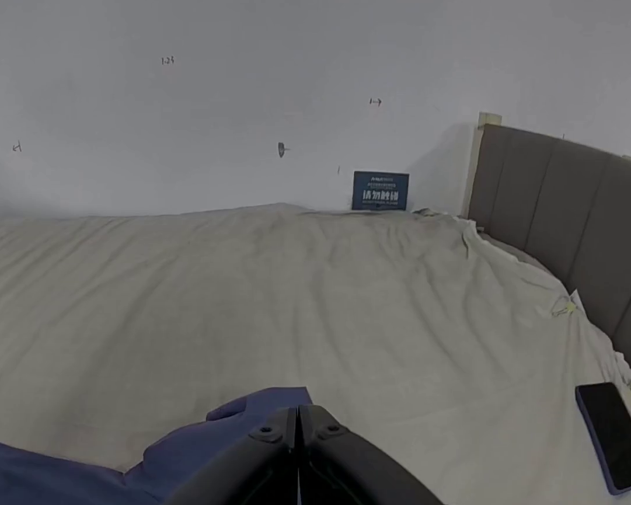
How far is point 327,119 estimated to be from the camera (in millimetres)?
920

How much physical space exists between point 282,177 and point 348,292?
0.548 m

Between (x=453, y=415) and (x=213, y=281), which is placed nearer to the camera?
(x=453, y=415)

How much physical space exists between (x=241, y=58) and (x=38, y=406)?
0.928m

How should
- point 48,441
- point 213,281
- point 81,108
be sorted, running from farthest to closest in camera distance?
point 81,108, point 213,281, point 48,441

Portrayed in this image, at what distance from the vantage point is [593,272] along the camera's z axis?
17.46 inches

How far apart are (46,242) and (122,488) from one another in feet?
2.573

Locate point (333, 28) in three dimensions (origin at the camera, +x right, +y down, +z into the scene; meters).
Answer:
(0.054, -0.635, 0.807)

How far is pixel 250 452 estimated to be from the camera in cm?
7.4

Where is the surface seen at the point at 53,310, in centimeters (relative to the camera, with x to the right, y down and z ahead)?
(-44.9, 9.6, 44.6)

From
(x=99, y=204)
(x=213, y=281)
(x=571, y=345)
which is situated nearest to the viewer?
(x=571, y=345)

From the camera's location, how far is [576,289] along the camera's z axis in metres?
0.481

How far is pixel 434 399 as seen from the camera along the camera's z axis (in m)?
0.346

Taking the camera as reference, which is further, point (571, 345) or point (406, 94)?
point (406, 94)

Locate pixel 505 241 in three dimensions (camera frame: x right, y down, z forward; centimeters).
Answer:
(46.4, -3.0, 72.6)

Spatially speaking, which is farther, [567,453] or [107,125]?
[107,125]

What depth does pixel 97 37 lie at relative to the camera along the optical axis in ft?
2.412

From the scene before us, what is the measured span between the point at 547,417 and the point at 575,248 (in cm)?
34.5

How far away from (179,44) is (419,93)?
71.9cm

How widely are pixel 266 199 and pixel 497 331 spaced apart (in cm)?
75.9

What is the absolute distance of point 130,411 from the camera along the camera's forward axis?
307 mm

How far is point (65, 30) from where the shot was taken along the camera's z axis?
70.0cm

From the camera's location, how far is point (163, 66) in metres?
0.810
